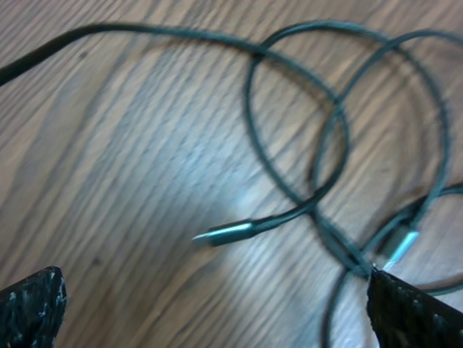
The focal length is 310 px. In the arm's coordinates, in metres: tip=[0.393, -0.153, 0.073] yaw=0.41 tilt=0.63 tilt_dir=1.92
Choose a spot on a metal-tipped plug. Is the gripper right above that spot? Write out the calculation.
Metal-tipped plug: at (231, 232)
Where the gripper would land: (212, 259)
Offset right in the picture ≈ 0.010 m
Offset up in the picture ≈ 0.014 m
Picture right, in the arm's axes = (cos(yaw), sin(yaw)) = (cos(0.41), sin(0.41)) = (0.917, 0.399)
Picture up, in the arm's axes = (-sin(yaw), cos(yaw)) = (-0.399, 0.917)
Move = offset right × picture right + offset up × picture up = 0.010 × (0.917, 0.399) + 0.014 × (-0.399, 0.917) = (0.004, 0.017) m
Target = tip + move = (0.393, -0.153) + (0.004, 0.017) = (0.397, -0.136) m
Length of the move = √(0.004² + 0.017²) = 0.017 m
Lined up (within 0.02 m)? 0.017 < 0.02, so yes
